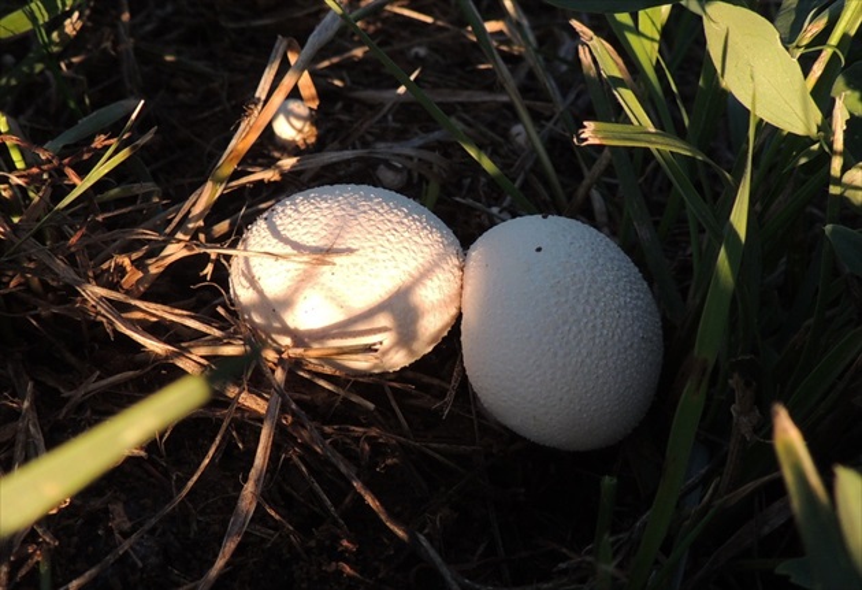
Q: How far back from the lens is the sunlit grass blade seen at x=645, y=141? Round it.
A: About 26 cm from the camera.
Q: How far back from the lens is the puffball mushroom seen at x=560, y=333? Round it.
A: About 27 cm from the camera.
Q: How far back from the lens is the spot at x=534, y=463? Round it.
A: About 29 cm from the camera.
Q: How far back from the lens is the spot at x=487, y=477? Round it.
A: About 29 cm from the camera.
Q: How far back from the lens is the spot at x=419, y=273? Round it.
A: About 28 cm from the camera.
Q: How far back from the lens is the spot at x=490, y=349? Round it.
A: About 27 cm from the camera.
